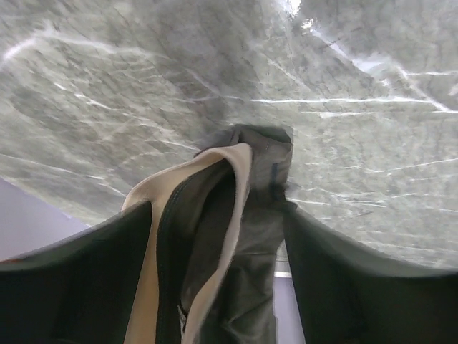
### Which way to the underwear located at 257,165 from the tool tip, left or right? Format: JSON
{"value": "right"}

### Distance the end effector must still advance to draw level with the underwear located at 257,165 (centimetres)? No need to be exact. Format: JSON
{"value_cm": 7}

